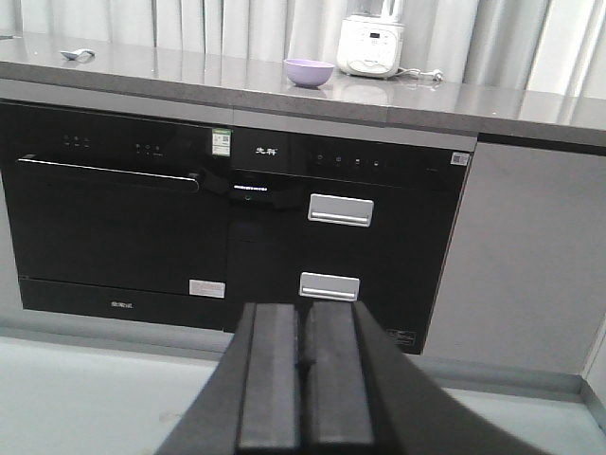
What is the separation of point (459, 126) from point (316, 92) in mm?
353

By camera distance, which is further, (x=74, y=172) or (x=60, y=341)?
(x=60, y=341)

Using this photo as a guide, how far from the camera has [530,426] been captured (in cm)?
133.6

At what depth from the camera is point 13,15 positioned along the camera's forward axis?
1.685 metres

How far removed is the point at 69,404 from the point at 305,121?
94.9 centimetres

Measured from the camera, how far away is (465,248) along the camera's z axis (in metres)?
1.237

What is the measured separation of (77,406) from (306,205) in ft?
2.593

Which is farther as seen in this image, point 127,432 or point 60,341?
point 60,341

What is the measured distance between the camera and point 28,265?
131.8cm

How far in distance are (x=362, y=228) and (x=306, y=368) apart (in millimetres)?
1150

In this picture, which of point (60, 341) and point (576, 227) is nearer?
point (576, 227)

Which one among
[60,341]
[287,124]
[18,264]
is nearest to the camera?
[287,124]

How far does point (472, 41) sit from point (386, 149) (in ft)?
2.518

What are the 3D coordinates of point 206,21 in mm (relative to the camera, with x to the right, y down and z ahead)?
(-328, -663, 1634)

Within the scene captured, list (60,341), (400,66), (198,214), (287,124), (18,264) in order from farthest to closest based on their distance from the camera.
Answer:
(400,66), (60,341), (18,264), (198,214), (287,124)

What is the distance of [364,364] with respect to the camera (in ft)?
0.289

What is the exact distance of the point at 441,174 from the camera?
1164 mm

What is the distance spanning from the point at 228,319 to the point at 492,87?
117.5cm

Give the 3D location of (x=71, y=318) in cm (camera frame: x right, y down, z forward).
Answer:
(-68.0, 31.3, 139.7)

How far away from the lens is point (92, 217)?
124.1 cm

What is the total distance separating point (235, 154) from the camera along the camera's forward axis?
1.161 meters

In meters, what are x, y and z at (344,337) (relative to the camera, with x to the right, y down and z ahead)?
(0.009, 0.026, 0.096)

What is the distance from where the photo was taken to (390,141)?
113.6 centimetres
